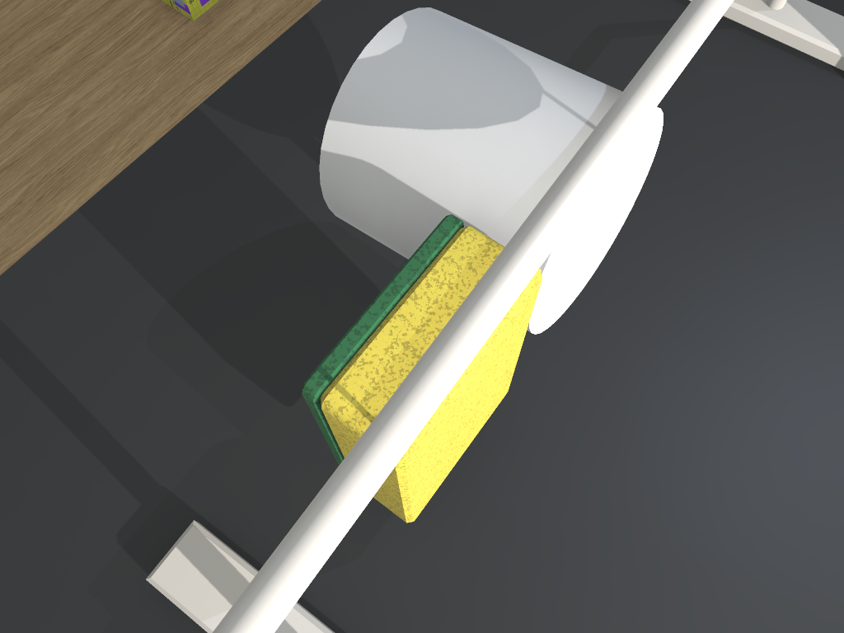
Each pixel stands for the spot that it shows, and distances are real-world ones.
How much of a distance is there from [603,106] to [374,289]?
0.575 feet

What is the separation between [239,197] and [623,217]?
0.21 m

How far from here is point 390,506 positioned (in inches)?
10.88

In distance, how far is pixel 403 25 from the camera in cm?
24.6

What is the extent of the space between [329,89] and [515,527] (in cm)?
27.1

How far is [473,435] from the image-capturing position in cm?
29.3

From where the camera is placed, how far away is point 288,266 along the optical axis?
37.6cm

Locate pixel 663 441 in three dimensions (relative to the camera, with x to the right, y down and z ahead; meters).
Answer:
(0.113, 0.059, 0.334)

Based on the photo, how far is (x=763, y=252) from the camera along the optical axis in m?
0.38

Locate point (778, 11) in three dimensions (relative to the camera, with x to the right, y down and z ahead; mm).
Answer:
(214, -183, 429)

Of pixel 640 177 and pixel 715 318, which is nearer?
pixel 640 177

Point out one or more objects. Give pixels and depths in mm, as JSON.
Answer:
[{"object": "sponge", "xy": [400, 346], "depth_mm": 201}]

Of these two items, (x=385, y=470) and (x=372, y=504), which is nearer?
(x=385, y=470)

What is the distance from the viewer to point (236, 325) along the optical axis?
0.36 meters

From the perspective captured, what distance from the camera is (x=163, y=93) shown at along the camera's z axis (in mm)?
1505

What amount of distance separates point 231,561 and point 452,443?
0.12m

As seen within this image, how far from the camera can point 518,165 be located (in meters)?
0.22

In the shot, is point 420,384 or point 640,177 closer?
point 420,384
